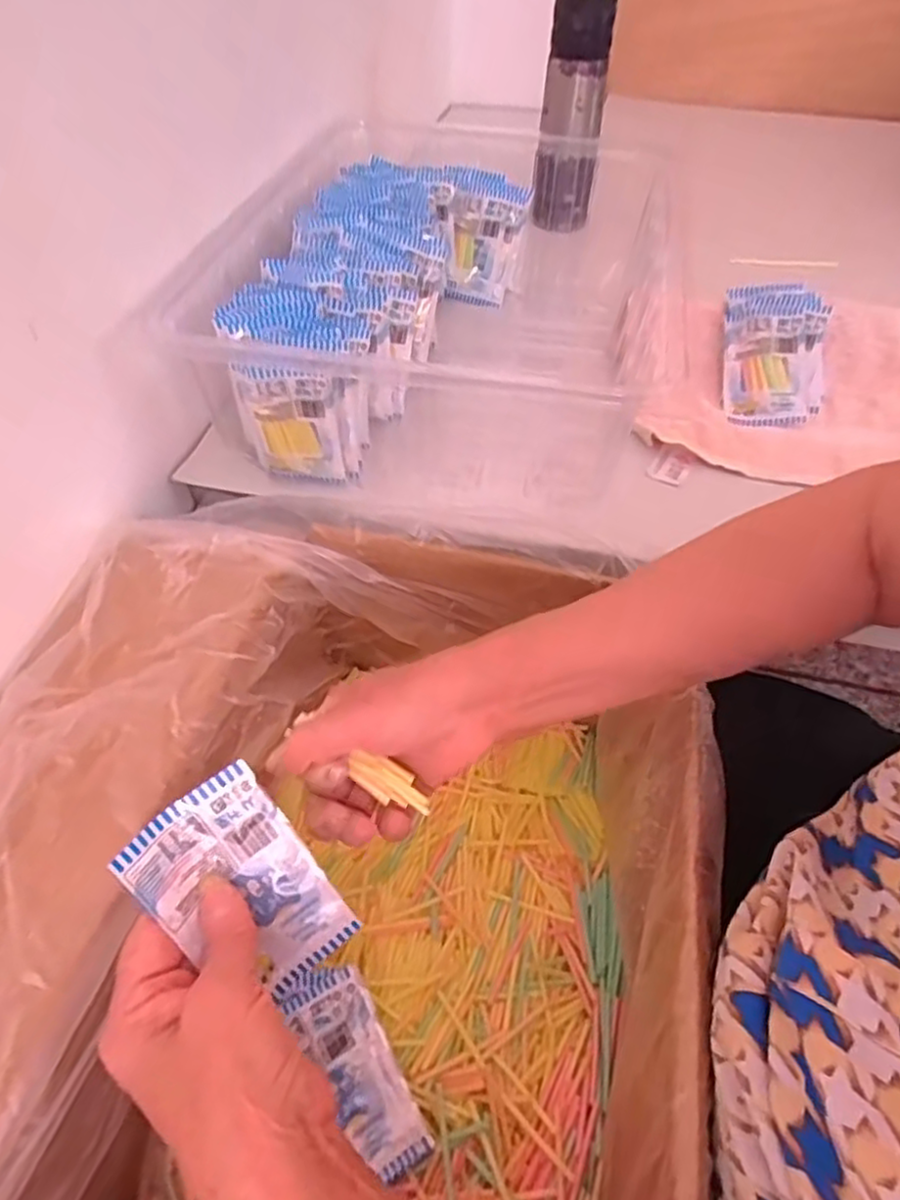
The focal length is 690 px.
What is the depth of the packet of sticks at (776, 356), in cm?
59.9
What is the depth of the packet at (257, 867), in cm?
30.7
